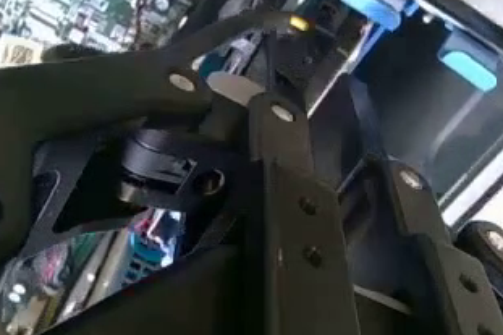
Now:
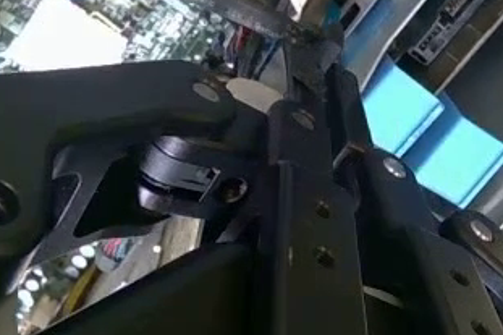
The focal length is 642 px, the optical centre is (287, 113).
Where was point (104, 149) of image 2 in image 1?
on the gripper
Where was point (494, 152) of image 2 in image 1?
hidden
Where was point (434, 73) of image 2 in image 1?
hidden
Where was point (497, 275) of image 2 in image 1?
on the gripper
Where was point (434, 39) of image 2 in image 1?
hidden
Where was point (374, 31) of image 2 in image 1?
hidden
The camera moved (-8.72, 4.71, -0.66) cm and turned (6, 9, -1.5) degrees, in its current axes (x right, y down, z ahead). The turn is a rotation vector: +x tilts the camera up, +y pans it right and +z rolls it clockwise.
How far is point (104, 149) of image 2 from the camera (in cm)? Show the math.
Match in image 1: it moves with the camera, so can't triangulate
Depth ≈ 9.3 cm
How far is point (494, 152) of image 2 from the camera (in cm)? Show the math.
Match in image 1: hidden, so can't triangulate
Depth ≈ 20.7 cm
